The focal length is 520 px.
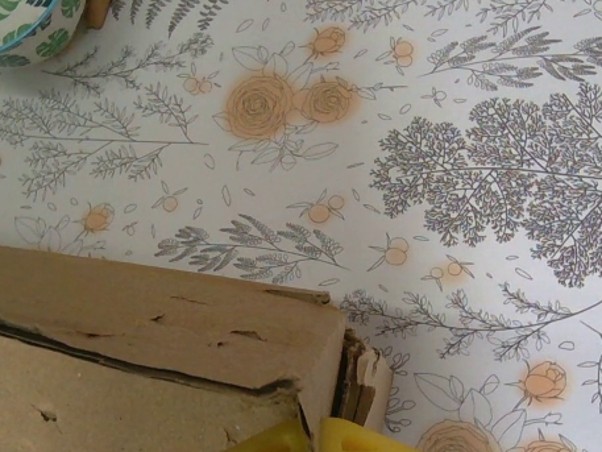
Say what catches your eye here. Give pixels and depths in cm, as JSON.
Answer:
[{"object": "box", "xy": [81, 384], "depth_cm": 9.6}]

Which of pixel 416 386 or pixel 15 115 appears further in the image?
pixel 15 115

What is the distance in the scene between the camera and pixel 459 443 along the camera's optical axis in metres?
0.237

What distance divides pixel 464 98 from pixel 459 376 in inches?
5.82

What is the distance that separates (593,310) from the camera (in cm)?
24.0

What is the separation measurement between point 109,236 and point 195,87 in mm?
105

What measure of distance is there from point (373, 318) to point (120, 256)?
0.499 ft

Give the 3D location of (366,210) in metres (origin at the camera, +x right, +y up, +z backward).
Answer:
(0.035, 0.008, -0.277)

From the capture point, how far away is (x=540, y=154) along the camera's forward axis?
0.265 meters

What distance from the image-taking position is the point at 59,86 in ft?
1.136

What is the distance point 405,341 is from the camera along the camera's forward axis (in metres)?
0.255

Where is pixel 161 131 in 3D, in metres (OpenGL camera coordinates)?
(-0.085, 0.058, -0.319)

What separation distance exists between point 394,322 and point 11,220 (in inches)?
9.70

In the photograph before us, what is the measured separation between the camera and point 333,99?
0.300m

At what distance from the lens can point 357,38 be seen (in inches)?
12.08

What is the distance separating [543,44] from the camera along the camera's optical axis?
0.281m

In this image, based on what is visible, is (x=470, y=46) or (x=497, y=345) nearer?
(x=497, y=345)
